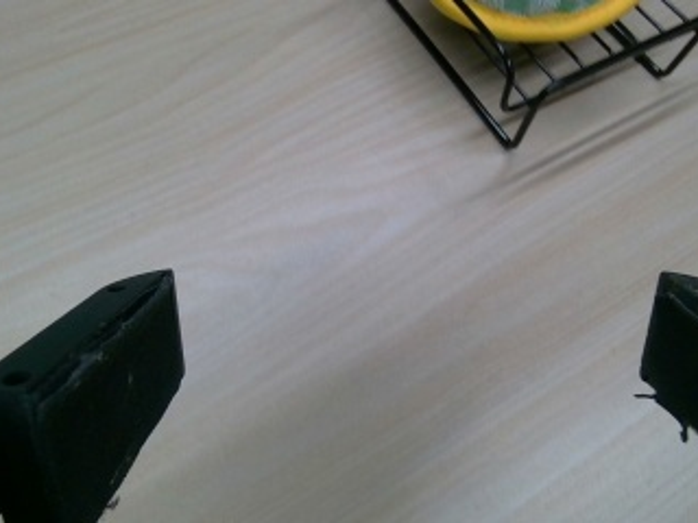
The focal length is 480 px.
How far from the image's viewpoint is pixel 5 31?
10.38 inches

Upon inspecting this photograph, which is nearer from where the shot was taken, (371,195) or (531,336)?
(531,336)

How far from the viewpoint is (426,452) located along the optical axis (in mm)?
180

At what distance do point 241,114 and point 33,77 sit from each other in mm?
111

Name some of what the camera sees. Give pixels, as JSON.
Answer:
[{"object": "rack", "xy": [563, 66]}]

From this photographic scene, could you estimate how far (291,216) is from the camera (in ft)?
0.720

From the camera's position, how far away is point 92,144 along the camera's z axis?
0.235 m

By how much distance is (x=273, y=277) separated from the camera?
0.208 metres

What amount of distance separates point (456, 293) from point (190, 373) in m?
0.115

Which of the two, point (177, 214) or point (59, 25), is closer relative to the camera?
point (177, 214)

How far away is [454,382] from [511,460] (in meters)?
0.036

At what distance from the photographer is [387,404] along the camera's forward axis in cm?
18.7

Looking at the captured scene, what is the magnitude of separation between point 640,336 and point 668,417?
0.034m

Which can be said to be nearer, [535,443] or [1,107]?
[535,443]

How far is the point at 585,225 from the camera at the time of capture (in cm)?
21.9

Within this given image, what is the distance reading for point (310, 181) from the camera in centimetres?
22.7

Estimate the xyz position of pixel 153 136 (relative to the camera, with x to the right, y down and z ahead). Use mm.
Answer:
(-96, -62, 237)

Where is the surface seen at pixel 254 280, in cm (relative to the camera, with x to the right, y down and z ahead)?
(-4.1, 0.8, 20.7)
